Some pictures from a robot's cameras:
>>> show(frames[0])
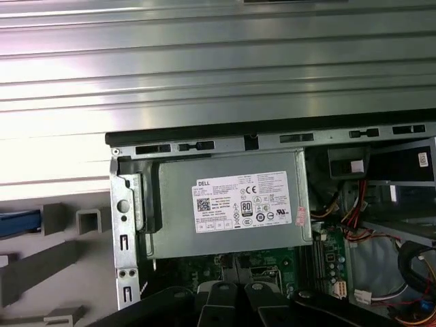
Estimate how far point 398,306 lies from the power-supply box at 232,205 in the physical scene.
Approximately 31.6 centimetres.
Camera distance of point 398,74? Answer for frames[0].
Approximately 38.9 centimetres.
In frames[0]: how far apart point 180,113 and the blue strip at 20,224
Approximately 23.2 centimetres.
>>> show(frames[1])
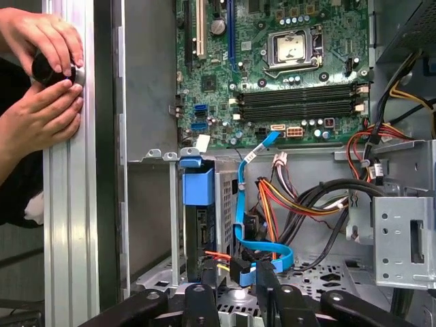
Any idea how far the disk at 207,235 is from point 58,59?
Approximately 36.1 centimetres.
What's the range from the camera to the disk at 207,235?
Approximately 22.9 centimetres.
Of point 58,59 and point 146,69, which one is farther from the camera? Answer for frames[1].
Point 58,59.
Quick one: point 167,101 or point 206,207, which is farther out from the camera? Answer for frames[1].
Point 167,101.
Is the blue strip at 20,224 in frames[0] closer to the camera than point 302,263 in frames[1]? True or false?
True.
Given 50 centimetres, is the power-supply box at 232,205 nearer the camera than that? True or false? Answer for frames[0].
True.
